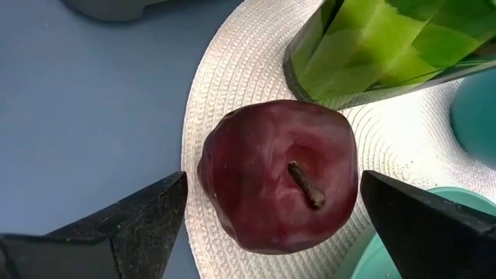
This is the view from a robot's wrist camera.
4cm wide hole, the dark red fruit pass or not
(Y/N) N
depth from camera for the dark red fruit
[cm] approximately 8.6cm
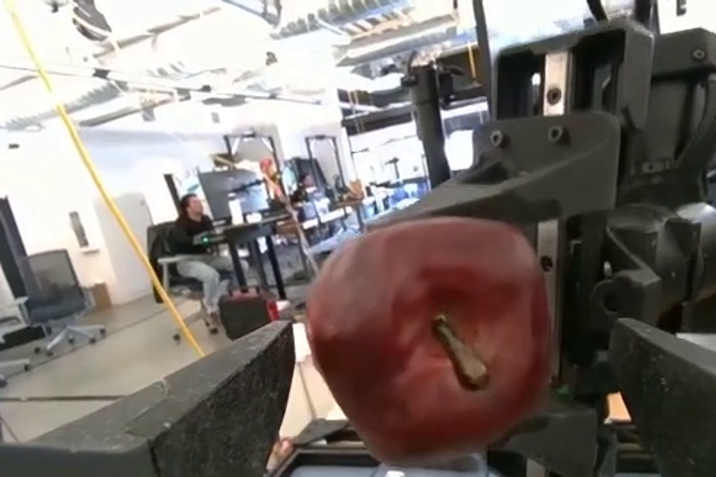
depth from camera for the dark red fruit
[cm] approximately 10.0cm
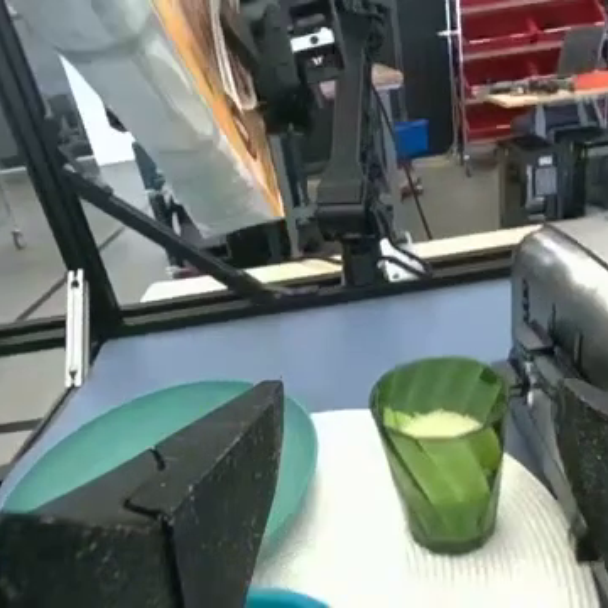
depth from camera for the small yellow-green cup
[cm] approximately 31.2cm
